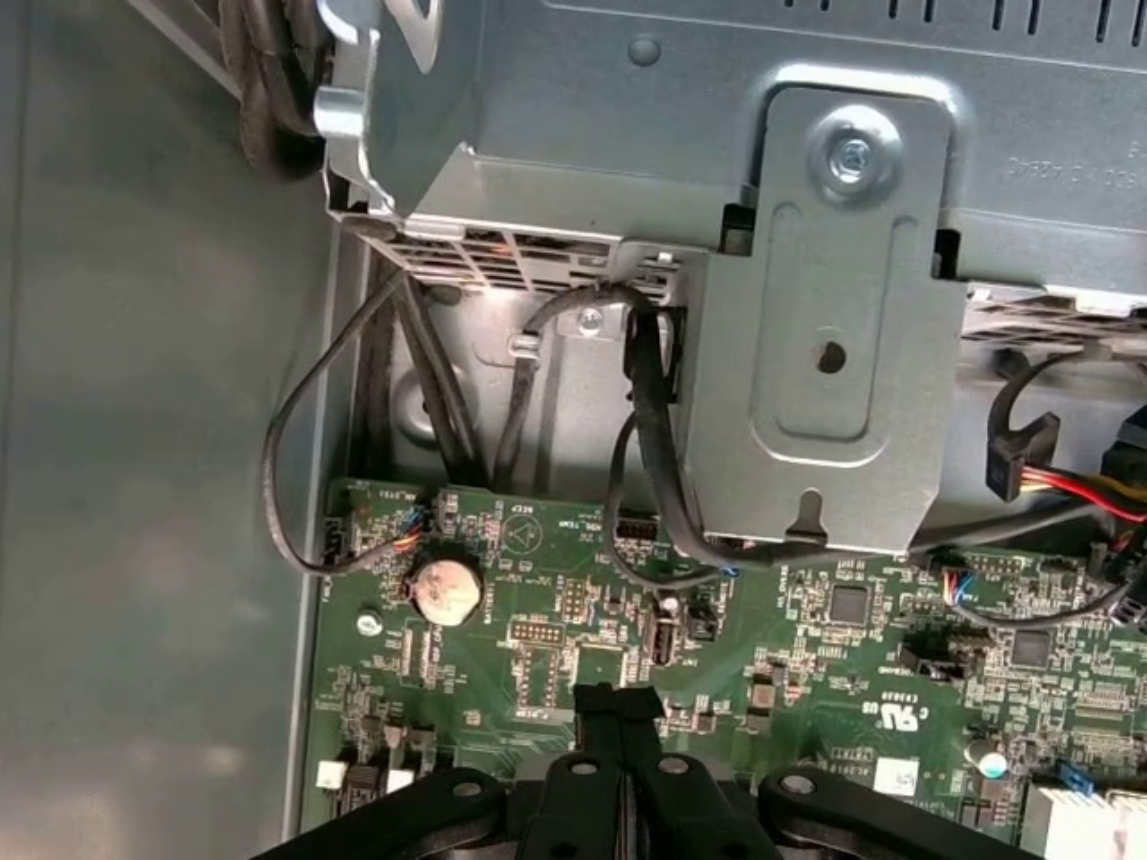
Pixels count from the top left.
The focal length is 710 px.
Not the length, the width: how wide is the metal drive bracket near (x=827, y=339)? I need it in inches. around 1.9 inches
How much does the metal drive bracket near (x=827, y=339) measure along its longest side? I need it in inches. around 3.2 inches
